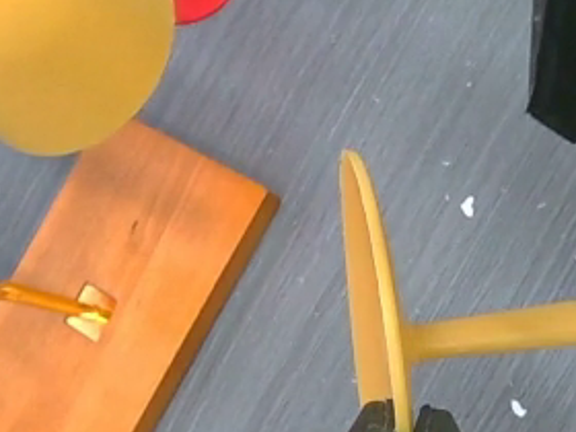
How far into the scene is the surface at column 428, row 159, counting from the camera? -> around 42.9 cm
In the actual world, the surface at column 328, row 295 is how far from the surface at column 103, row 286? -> around 12.6 cm
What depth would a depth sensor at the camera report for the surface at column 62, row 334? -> around 46.5 cm
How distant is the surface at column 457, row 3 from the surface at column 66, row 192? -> around 24.5 cm
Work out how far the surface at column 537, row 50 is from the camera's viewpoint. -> around 14.2 cm
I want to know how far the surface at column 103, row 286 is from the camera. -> around 46.3 cm
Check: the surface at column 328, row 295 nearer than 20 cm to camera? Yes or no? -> no
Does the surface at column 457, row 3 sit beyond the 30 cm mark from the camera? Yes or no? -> yes
